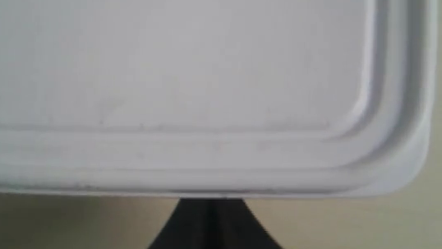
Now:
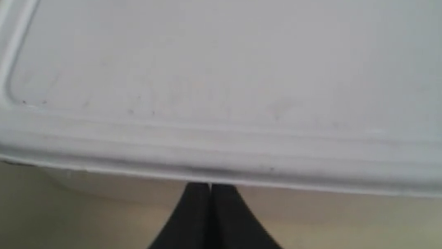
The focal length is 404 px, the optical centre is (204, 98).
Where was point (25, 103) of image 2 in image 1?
out of view
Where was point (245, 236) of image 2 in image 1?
on the gripper
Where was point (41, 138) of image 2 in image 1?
out of view
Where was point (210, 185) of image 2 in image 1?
on the gripper
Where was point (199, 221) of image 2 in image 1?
on the gripper
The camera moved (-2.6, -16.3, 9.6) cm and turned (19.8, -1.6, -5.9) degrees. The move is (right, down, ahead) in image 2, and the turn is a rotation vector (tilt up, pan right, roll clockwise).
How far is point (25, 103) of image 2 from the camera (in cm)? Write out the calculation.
In image 1: out of view, so can't triangulate
Depth by eye ≈ 13.1 cm
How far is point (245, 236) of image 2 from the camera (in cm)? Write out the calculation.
In image 1: it moves with the camera, so can't triangulate
Depth by eye ≈ 8.5 cm
